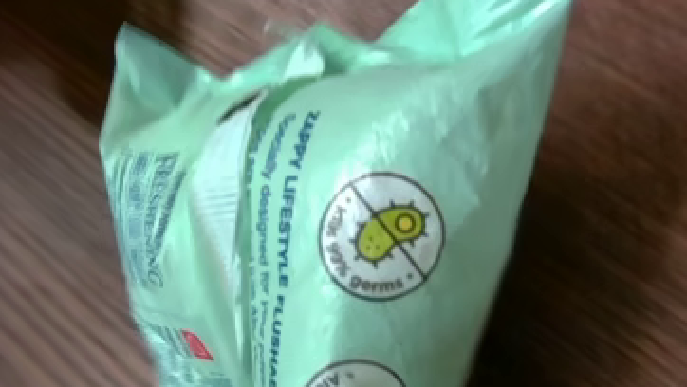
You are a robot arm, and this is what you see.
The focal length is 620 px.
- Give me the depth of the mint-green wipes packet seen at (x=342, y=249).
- 2.5 in
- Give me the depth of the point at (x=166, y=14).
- 4.9 in
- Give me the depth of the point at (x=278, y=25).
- 4.5 in
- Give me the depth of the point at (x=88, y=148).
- 5.3 in
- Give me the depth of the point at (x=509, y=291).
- 3.9 in
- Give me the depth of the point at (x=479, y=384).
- 4.0 in
